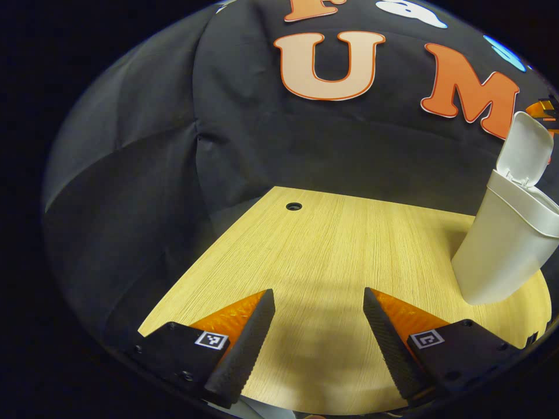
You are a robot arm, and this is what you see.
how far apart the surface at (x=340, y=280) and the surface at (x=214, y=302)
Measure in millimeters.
206 mm
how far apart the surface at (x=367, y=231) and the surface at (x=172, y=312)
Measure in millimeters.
423 mm
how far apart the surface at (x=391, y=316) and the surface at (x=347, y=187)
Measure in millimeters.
464 mm
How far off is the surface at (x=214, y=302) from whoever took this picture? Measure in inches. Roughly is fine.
10 in
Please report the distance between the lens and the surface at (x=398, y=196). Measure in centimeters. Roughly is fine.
44 cm
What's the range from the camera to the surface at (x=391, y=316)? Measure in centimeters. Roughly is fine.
8 cm
